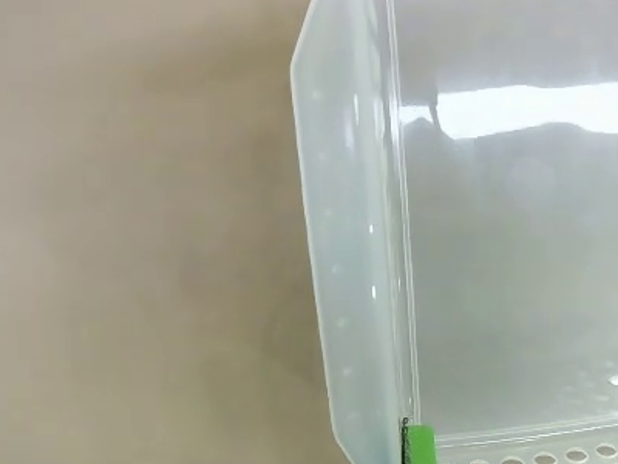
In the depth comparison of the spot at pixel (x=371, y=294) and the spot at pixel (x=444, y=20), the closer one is the spot at pixel (x=371, y=294).
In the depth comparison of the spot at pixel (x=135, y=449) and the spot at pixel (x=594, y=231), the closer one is the spot at pixel (x=594, y=231).
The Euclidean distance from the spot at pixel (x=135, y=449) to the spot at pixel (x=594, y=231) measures 18.5 cm.
